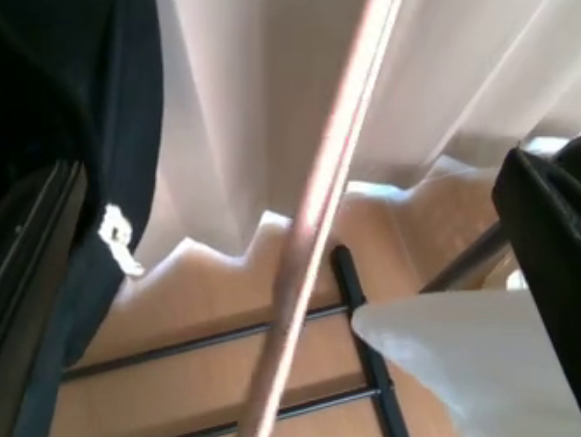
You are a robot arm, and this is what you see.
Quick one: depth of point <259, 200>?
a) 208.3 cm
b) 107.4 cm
b
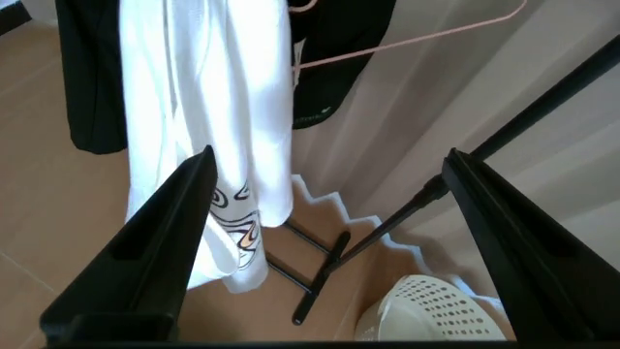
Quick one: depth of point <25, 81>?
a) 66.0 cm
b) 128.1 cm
b
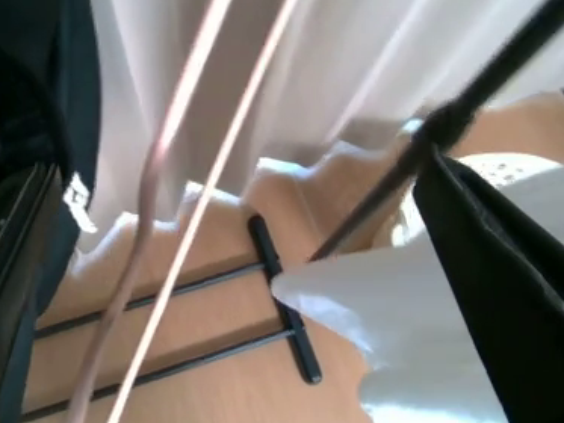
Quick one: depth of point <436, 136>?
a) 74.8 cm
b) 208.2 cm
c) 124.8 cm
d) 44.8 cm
d
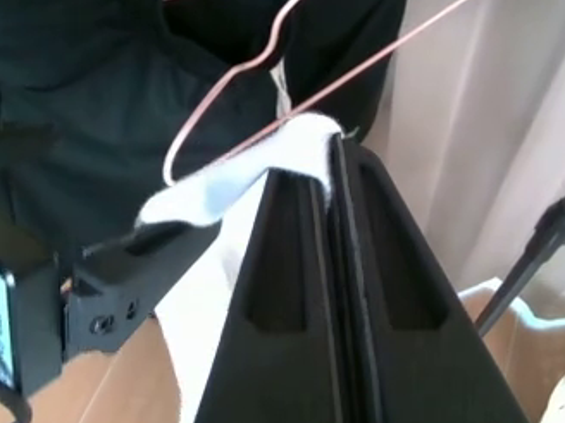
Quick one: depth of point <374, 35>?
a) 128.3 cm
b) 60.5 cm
b
